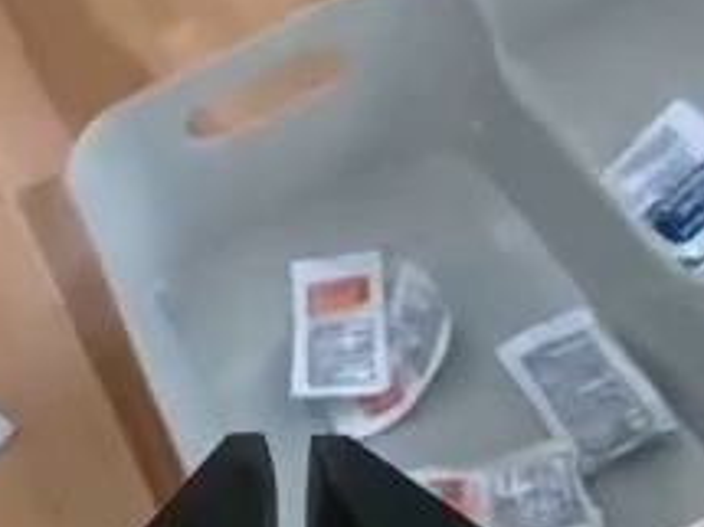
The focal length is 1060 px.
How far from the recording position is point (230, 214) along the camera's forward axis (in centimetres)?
37.7

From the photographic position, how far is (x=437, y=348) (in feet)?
1.13

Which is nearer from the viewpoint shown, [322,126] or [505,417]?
[505,417]

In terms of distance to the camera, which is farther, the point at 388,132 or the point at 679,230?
the point at 388,132

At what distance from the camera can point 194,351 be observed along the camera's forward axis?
364 millimetres

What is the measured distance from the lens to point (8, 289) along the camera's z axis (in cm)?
40.0

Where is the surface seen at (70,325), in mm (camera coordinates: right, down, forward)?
(-105, 23, 386)

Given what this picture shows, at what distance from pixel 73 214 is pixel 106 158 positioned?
0.10 metres

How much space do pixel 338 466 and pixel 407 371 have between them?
24.8cm

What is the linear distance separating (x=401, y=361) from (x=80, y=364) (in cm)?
11.7

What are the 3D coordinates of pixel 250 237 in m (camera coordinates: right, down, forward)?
(-0.038, -0.009, 0.384)

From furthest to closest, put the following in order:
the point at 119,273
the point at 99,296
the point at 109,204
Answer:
the point at 99,296
the point at 109,204
the point at 119,273

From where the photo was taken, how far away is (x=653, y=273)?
11.87 inches

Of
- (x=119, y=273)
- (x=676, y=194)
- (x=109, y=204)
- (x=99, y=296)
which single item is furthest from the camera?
(x=99, y=296)

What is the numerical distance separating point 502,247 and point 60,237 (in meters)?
0.17

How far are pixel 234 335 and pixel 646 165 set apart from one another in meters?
0.15

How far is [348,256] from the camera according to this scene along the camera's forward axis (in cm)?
37.6

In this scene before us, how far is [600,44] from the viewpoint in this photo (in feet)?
1.35

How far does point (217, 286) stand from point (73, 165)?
0.08m

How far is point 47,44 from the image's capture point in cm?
48.0

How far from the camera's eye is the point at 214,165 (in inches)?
14.21

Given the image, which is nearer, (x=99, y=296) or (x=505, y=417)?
(x=505, y=417)

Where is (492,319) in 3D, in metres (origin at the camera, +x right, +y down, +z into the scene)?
(0.044, 0.018, 0.354)
